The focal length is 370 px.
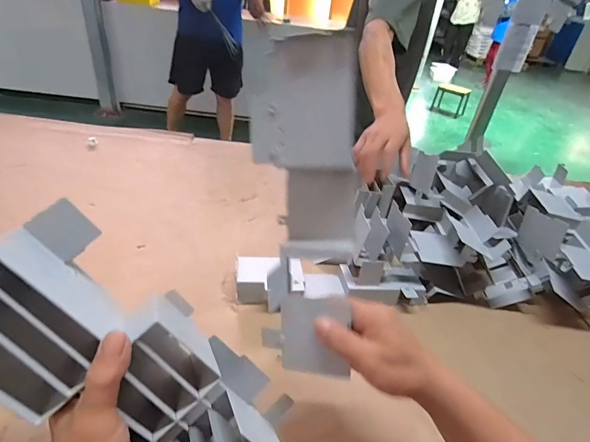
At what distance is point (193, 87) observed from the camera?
2.35 meters

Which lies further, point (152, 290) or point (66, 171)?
point (66, 171)

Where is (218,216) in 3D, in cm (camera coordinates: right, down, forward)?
(-16.4, -0.9, 78.3)

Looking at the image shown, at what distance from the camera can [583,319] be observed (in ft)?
2.15

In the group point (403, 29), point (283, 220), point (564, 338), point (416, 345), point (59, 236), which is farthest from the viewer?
point (403, 29)

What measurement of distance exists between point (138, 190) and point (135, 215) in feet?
0.32

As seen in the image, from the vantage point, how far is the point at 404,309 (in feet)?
2.09

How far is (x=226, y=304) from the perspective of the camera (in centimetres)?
59.8

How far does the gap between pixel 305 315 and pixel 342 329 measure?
0.04 metres

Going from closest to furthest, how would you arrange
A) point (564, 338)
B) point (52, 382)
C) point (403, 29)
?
point (52, 382) < point (564, 338) < point (403, 29)

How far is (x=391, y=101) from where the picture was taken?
71.7 centimetres

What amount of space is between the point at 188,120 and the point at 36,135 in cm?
155.9

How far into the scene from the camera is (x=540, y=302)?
687 mm

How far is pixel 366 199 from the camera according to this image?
69.0 cm

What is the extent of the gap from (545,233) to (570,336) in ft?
0.57

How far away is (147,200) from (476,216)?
673mm

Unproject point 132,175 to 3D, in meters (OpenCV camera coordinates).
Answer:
(-0.394, -0.110, 0.888)

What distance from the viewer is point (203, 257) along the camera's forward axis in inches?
27.08

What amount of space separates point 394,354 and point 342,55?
266 millimetres

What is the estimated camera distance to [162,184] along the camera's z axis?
0.85 meters

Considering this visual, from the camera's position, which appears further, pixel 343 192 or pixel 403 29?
pixel 403 29

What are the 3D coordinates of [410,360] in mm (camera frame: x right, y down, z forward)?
(106, 128, 335)

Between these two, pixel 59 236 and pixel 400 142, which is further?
pixel 400 142
